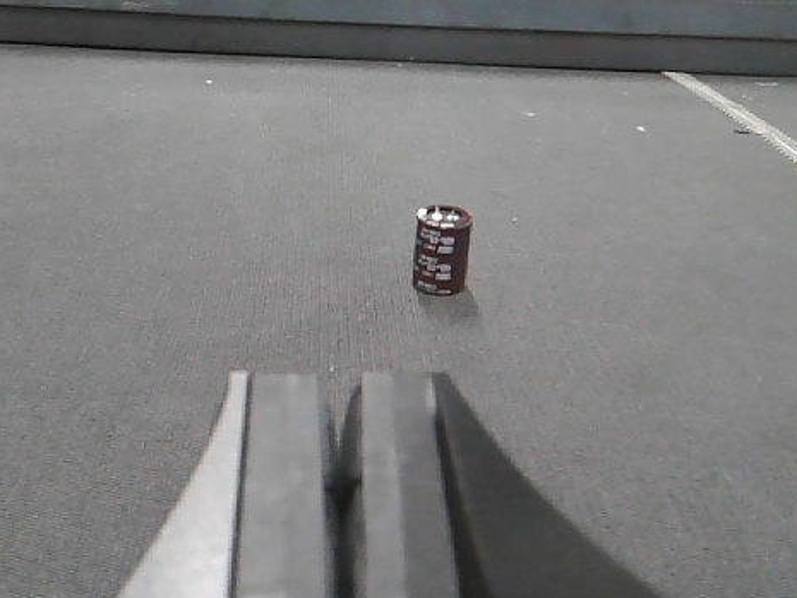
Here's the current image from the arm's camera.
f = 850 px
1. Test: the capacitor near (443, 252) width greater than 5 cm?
nope
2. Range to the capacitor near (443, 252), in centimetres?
44.9 cm
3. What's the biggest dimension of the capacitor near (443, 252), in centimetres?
4.8 cm
